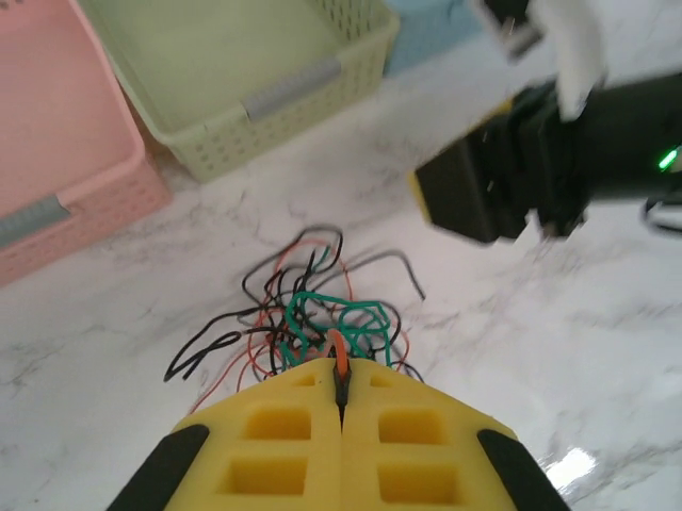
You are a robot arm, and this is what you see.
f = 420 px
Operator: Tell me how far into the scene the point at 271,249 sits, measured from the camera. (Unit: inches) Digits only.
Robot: 13.7
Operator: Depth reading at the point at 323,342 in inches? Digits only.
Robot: 12.5
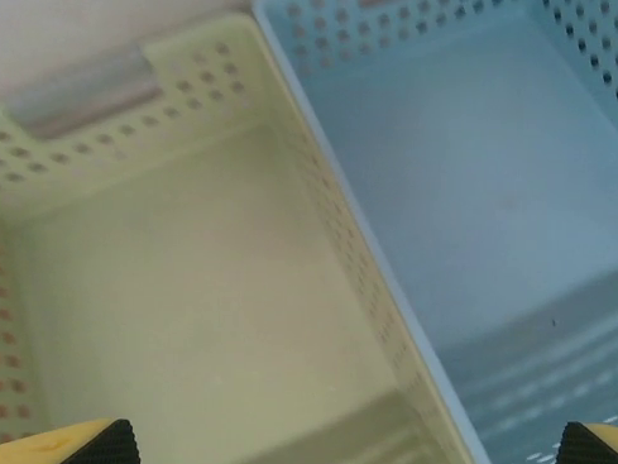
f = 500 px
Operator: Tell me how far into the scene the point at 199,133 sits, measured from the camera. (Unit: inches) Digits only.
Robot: 13.5
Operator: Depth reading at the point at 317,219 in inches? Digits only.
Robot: 12.6
